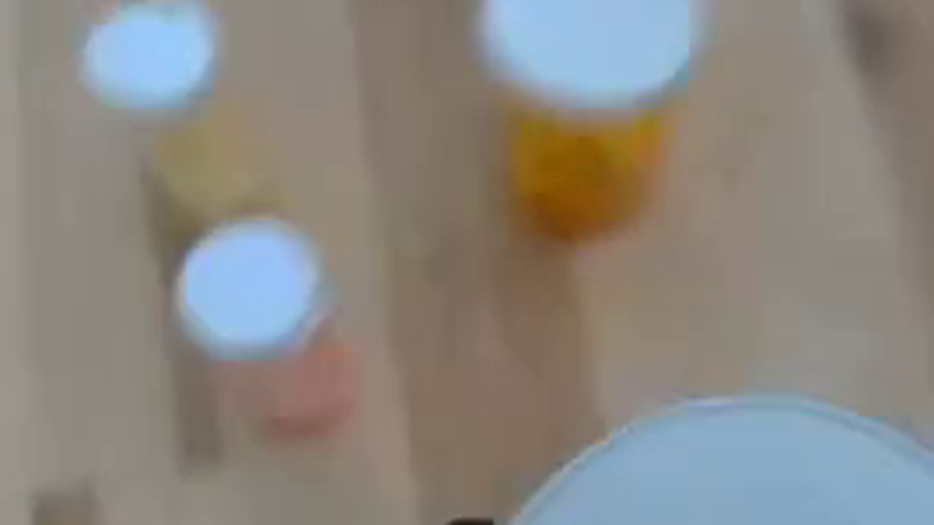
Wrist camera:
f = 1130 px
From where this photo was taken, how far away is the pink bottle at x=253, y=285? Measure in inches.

It's 8.4 in away.

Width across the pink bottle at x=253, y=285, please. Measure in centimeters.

Approximately 2.4 cm.

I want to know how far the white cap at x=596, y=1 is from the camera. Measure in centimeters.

It's about 23.3 cm away.

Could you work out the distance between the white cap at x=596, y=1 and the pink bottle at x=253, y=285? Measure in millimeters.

Straight line: 91 mm.

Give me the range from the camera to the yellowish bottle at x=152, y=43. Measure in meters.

Depth: 0.230 m.

